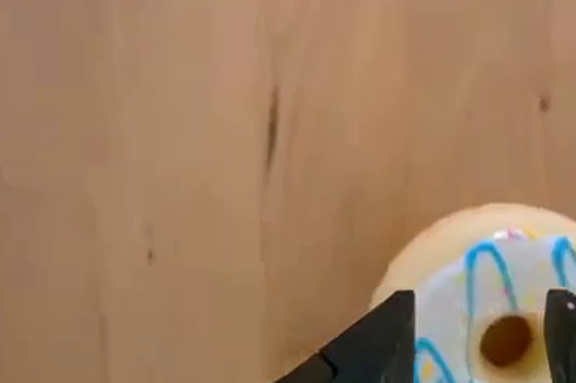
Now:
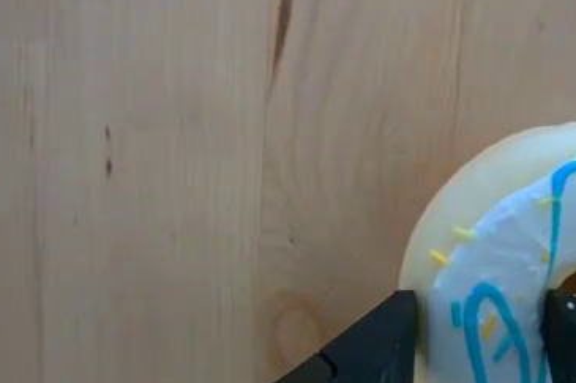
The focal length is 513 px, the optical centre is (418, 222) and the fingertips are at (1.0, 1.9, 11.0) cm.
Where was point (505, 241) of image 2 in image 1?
[435, 301]
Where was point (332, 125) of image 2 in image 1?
[313, 207]
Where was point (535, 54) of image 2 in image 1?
[467, 139]
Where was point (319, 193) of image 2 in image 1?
[306, 259]
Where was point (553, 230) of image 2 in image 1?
[469, 297]
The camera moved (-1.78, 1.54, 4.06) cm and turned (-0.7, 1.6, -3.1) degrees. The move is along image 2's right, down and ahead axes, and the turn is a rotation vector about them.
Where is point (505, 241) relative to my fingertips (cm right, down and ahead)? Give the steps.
Match in image 1: (435, 301)
Lens distortion: small
With the camera's turn undone = (435, 301) rotated by (0.7, -1.6, 3.1) degrees = (417, 295)
Shift in x = 417 - 505 = -88 px
Pixels from centre = 417 - 418 = -1 px
Depth = (focal length × move right - pixels from centre × move ahead) / shift = (513 × (-1.78) - (-1) × 4.06) / (-88) = (-913.14 - (-4.06)) / (-88) = -909.08 / (-88) = 10.3 cm
Right of the camera = (x - centre x) × depth / focal length = (505 - 418) × 10.3 / 513 = 1.7 cm
Down from the camera = (y - centre y) × depth / focal length = (241 - 222) × 10.3 / 513 = 0.4 cm
Offset = (right, down, depth) - fingertips = (1.7, 0.4, 10.3) - (1.0, 1.9, 11.0) = (0.7, -1.5, -0.7) cm
If I closed now, would that point be between the fingertips? maybe
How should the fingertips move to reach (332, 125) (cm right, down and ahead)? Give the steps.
Match in image 1: (313, 207)
Lens distortion: small
With the camera's turn undone = (313, 207) rotated by (0.7, -1.6, 3.1) degrees = (299, 195)
Shift in y = 195 - 125 = 70 px
Pixels from centre = 195 - 222 = -27 px
Depth = (focal length × move down - pixels from centre × move ahead) / shift = (513 × 1.54 - (-27) × 4.06) / 70 = (790.02 - (-109.62)) / 70 = 899.64 / 70 = 12.9 cm
Right of the camera = (x - centre x) × depth / focal length = (332 - 418) × 12.9 / 513 = -2.2 cm
Down from the camera = (y - centre y) × depth / focal length = (125 - 222) × 12.9 / 513 = -2.4 cm
Offset = (right, down, depth) - fingertips = (-2.2, -2.4, 12.9) - (1.0, 1.9, 11.0) = (-3.2, -4.3, 1.9) cm
If I closed now, would that point be between the fingertips? no
